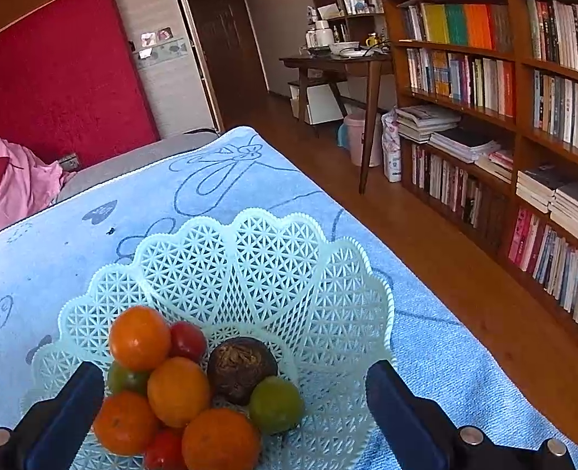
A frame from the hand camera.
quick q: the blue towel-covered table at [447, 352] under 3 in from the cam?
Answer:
no
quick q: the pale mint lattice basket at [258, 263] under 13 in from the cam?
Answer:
yes
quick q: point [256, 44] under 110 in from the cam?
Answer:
no
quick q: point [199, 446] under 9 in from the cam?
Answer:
yes
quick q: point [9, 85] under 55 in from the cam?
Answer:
no
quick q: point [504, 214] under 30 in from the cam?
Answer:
no
